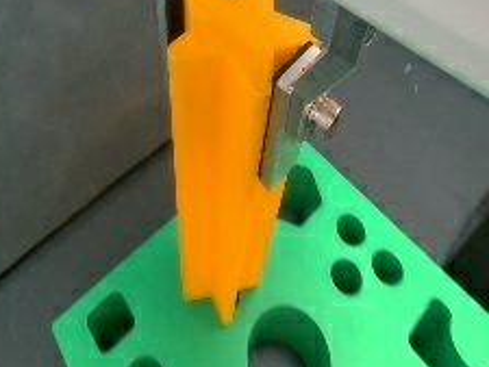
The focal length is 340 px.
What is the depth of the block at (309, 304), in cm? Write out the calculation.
Actual span ≈ 27.1 cm
Edge pixels: (77, 304), (474, 304)
Span in the image = 474 - 77 = 397 px
Distance = focal length * actual span / span in the image = 340 * 27.1 / 397 = 23.2 cm
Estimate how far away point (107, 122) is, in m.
0.331
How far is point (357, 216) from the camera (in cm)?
26.5
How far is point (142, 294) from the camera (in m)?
0.236
